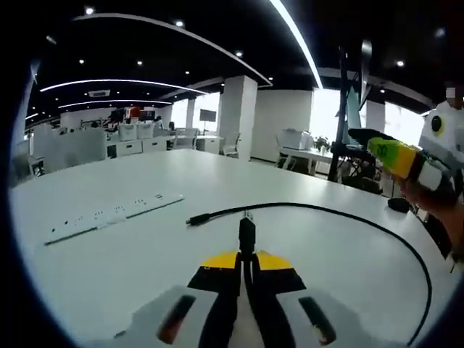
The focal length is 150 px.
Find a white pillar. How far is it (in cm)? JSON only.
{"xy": [238, 116], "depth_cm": 387.8}
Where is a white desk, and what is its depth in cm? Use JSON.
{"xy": [145, 254], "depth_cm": 13.0}
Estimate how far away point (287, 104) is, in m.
4.362
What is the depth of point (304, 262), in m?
0.147
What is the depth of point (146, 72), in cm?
302.2
